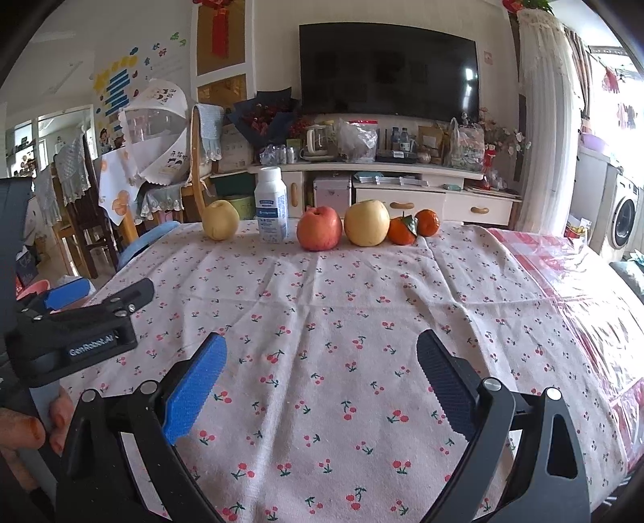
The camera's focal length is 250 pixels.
- To pick up the white bottle at pixel x=271, y=189, how wide is it across?
[A] 1.0 inches [B] 2.2 inches
- B
- To pick up the red apple at pixel x=318, y=225, how wide is it across?
[A] 6.0 inches [B] 2.9 inches
- B
- To pick up the yellow apple at pixel x=365, y=218, how wide is it across?
[A] 1.7 inches [B] 5.0 inches [C] 3.0 inches
- C
- what depth is the red apple at pixel x=318, y=225 at
[A] 32.7 inches [B] 15.1 inches [C] 70.7 inches
- B
